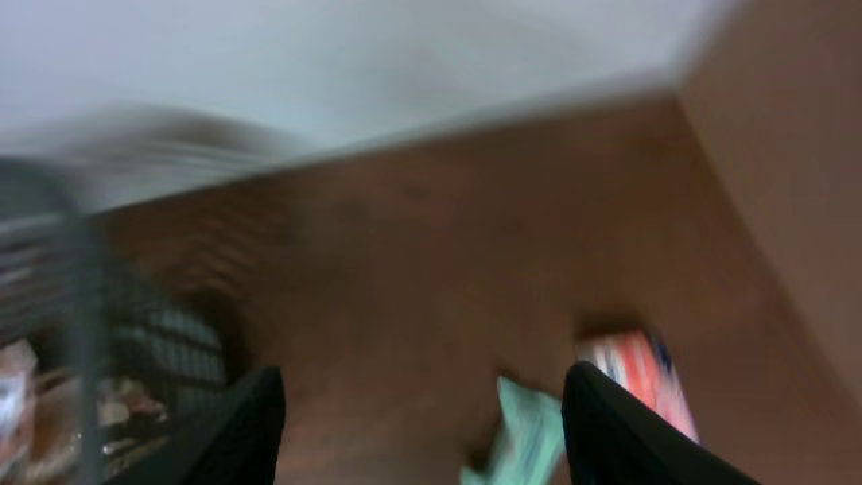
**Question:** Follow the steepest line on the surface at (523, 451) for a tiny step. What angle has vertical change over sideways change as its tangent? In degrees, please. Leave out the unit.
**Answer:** 18

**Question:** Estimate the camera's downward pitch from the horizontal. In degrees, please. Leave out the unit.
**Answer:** 70

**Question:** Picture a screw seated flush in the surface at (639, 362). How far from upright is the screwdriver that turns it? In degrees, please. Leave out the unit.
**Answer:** 4

